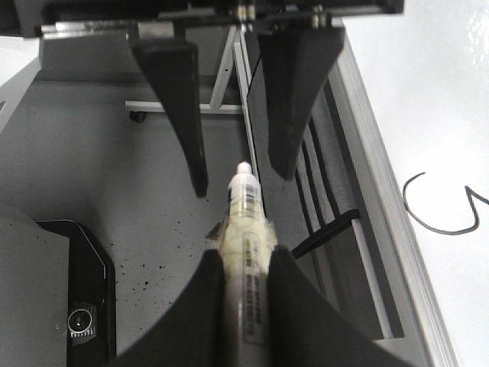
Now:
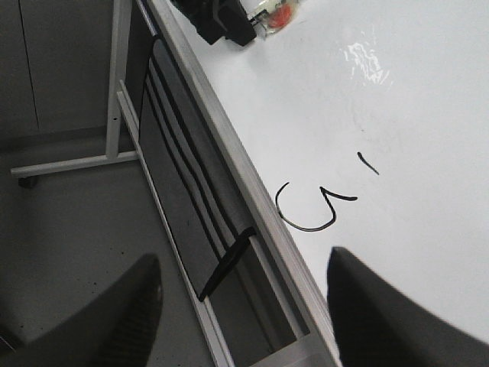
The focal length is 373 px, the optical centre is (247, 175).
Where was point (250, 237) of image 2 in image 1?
[353, 220]
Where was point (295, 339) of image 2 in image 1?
[381, 337]
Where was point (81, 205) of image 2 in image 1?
[179, 147]
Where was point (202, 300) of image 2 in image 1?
hidden
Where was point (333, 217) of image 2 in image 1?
[474, 224]
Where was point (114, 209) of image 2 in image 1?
[207, 158]
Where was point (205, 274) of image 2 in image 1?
[290, 243]
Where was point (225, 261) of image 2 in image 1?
[317, 235]
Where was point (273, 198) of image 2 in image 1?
[400, 186]
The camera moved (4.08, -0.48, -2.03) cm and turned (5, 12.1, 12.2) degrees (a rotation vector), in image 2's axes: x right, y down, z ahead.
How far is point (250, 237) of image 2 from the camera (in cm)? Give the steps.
Same point in image 1: (353, 220)
Lens distortion: small
Corrected for the turn = (353, 220) rotated by (-5, -12.1, -12.2) degrees = (283, 236)
Shift in x = 283 − 250 = 33 px
Pixels from centre = 283 − 247 = 36 px
Depth = (focal length × move right − pixels from centre × move ahead) ÷ shift = (373 × 4.08 − 36 × (-2.03)) ÷ 33 = (1521.84 − (-73.08)) ÷ 33 = 1594.92 ÷ 33 = 48.3 cm
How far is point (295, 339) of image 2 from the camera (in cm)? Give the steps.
Same point in image 1: (381, 337)
Lens distortion: small
Corrected for the turn = (381, 337) rotated by (-5, -12.1, -12.2) degrees = (334, 342)
Shift in x = 334 − 295 = 39 px
Pixels from centre = 334 − 247 = 87 px
Depth = (focal length × move right − pixels from centre × move ahead) ÷ shift = (373 × 4.08 − 87 × (-2.03)) ÷ 39 = (1521.84 − (-176.61)) ÷ 39 = 1698.45 ÷ 39 = 43.6 cm
